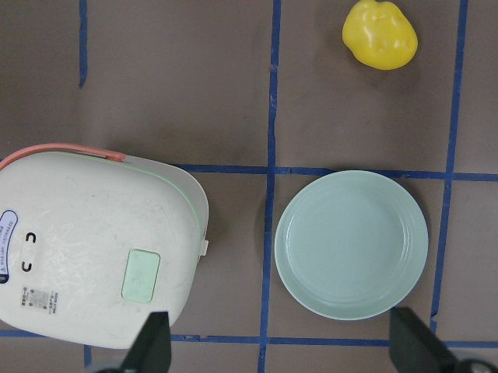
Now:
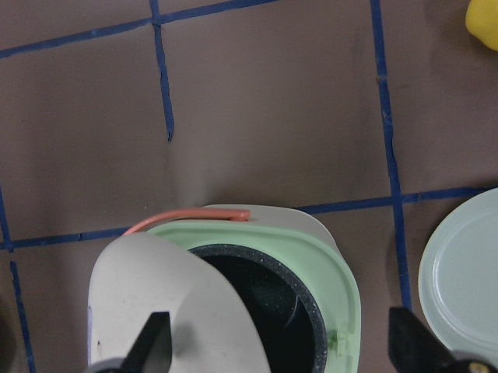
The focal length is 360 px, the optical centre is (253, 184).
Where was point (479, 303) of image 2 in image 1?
[321, 262]
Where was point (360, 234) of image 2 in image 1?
[238, 195]
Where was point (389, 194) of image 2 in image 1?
[266, 165]
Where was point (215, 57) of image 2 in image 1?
[134, 19]
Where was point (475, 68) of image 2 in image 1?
[346, 74]
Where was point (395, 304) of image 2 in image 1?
[258, 257]
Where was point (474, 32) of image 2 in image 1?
[347, 44]
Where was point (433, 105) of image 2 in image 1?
[310, 97]
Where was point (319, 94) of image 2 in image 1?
[220, 70]
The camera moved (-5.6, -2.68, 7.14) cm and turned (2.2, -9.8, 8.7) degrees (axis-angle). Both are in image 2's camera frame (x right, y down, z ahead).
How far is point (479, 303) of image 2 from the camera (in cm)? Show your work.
In image 1: (321, 262)
Lens distortion: small
Without the rotation = (321, 262) rotated by (-2.2, 9.8, -8.7) degrees = (401, 264)
Parallax in x = 401 - 479 = -78 px
Pixels from centre = 401 - 253 = 148 px
Depth = (focal length * move right - pixels from centre * move ahead) / parallax = (360 * (-5.6) - 148 * 7.14) / (-78) = (-2016 - 1056.72) / (-78) = -3072.72 / (-78) = 39.4 cm
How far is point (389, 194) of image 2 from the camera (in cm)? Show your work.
In image 1: (266, 165)
Lens distortion: small
Without the rotation = (266, 165) rotated by (-2.2, 9.8, -8.7) degrees = (326, 172)
Parallax in x = 326 - 389 = -63 px
Pixels from centre = 326 - 253 = 73 px
Depth = (focal length * move right - pixels from centre * move ahead) / parallax = (360 * (-5.6) - 73 * 7.14) / (-63) = (-2016 - 521.22) / (-63) = -2537.22 / (-63) = 40.3 cm
